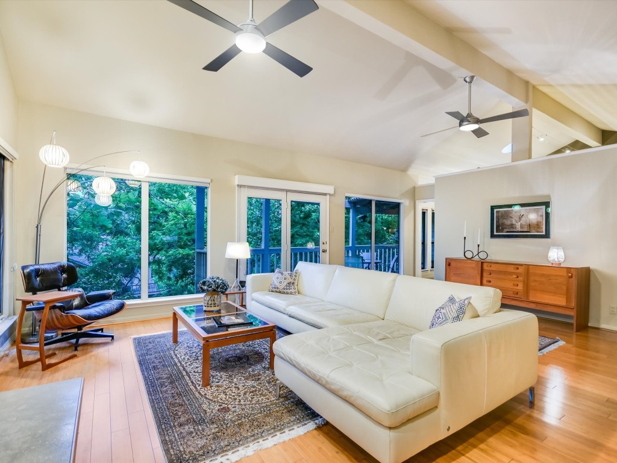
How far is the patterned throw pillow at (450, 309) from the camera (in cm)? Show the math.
Edges: (429, 328), (471, 297)
Actual size ≈ 36.3 cm
Apparent size = √((471 - 429)² + (328 - 297)²) = 52 px
Focal length ≈ 310 px
Distance from the camera = focal length · actual size / apparent size = 310 · 36.3 / 52 = 216.4 cm
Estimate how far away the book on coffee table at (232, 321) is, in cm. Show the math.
Edges: (214, 322), (250, 318)
Actual size ≈ 33.5 cm
Apparent size = √((250 - 214)² + (322 - 318)²) = 36 px
Distance from the camera = focal length · actual size / apparent size = 310 · 33.5 / 36 = 288.5 cm
